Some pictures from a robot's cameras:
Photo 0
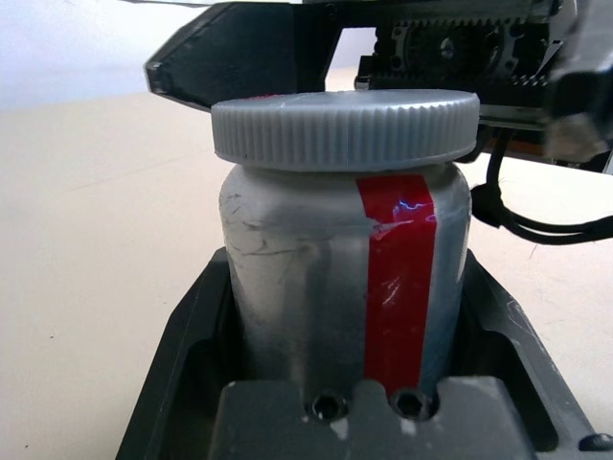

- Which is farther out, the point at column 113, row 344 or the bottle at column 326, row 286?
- The point at column 113, row 344
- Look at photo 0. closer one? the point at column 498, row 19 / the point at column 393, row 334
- The point at column 393, row 334
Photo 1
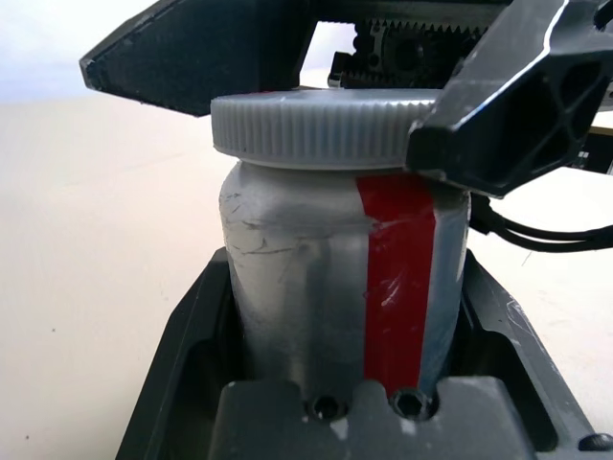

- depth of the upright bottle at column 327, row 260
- 7.2 cm
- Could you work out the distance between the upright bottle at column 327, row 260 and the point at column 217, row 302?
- 3.5 cm
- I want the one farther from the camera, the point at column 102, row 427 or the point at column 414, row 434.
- The point at column 102, row 427
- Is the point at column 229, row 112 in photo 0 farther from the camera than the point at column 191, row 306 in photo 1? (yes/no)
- No
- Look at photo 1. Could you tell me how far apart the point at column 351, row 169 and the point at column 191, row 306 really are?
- 5.2 cm
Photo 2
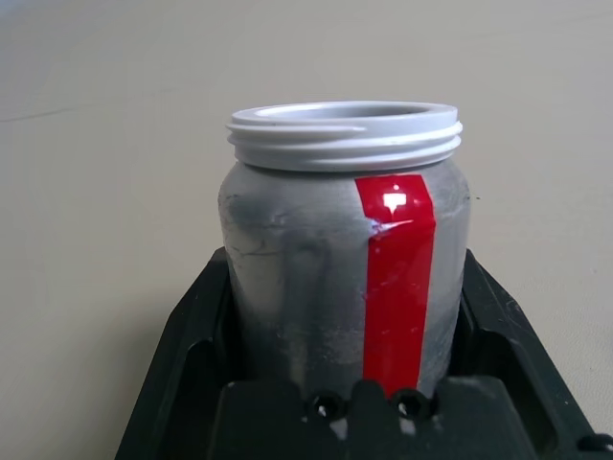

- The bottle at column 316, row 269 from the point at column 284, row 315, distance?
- 1.4 cm
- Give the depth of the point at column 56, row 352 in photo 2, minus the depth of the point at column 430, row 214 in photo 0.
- 8.1 cm
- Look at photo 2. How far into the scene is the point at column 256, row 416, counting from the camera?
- 6.0 cm
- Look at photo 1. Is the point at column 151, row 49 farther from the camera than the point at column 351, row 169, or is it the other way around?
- The point at column 151, row 49
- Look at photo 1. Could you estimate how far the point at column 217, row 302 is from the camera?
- 9.2 cm
